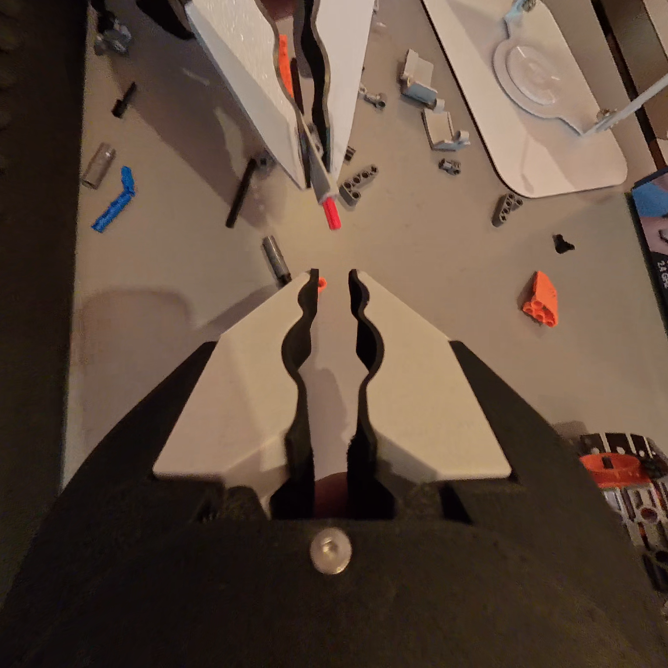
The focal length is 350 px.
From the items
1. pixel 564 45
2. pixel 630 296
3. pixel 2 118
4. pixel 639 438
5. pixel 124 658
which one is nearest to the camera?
pixel 124 658

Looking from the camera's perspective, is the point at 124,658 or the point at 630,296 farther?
the point at 630,296

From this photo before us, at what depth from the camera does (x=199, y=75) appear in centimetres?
20.6

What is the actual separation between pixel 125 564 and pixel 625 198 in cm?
43.5

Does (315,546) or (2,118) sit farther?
(2,118)

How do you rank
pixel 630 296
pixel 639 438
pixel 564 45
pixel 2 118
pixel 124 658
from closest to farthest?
1. pixel 124 658
2. pixel 2 118
3. pixel 639 438
4. pixel 630 296
5. pixel 564 45

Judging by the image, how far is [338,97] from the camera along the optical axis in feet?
0.395

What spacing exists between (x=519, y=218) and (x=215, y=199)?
22.7 centimetres

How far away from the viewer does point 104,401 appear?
160 millimetres

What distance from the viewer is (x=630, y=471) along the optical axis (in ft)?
0.656

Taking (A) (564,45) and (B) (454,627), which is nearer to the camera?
(B) (454,627)

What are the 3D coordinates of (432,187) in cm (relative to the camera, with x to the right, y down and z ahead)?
(7.1, -10.8, 24.8)

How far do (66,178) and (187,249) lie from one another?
0.201 feet

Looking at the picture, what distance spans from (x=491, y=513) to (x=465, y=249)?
0.217 m

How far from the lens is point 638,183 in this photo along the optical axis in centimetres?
31.1

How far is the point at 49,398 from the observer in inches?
5.69

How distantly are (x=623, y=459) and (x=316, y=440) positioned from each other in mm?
182

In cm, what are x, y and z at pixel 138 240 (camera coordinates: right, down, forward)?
(-10.0, -4.9, 17.7)

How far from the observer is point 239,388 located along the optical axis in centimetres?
8.1

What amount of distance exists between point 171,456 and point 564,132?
0.397 metres

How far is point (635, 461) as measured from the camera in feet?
0.684

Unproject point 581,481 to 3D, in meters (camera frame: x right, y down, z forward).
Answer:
(0.044, 0.026, 0.065)

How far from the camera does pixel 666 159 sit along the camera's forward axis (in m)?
0.358
